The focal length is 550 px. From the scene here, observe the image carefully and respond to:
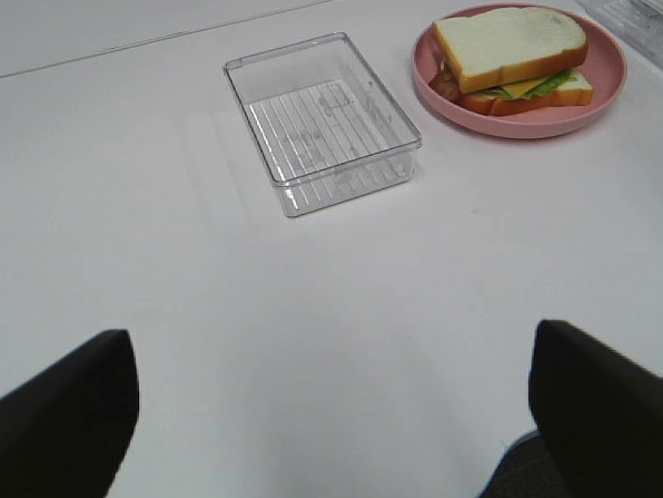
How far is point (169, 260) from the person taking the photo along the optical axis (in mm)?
454

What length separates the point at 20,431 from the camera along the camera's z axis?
8.0 centimetres

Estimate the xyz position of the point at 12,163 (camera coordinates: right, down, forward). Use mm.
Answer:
(-311, -84, 537)

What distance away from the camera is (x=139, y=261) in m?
0.455

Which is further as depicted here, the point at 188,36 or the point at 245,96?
the point at 188,36

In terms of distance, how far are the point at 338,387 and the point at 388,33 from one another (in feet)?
1.461

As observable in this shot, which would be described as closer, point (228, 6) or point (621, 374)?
point (621, 374)

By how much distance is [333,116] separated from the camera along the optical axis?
557 millimetres

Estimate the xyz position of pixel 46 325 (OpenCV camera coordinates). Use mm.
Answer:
(-215, 57, 421)

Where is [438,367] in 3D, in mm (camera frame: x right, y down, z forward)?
(74, 81, 383)

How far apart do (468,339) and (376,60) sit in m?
0.356

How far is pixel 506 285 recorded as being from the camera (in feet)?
1.380

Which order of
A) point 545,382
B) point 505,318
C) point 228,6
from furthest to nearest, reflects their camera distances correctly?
1. point 228,6
2. point 505,318
3. point 545,382

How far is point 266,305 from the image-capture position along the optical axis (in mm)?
421

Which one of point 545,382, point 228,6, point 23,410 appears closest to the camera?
point 23,410

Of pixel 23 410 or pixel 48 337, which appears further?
pixel 48 337

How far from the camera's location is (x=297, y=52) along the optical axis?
560mm

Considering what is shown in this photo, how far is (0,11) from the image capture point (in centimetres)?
72.5

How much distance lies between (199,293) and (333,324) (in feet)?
0.357

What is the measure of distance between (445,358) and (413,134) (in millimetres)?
192

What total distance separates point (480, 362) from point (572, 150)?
24.0 cm

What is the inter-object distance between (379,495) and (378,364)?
8.2 cm

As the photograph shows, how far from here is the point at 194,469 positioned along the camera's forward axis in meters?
0.351
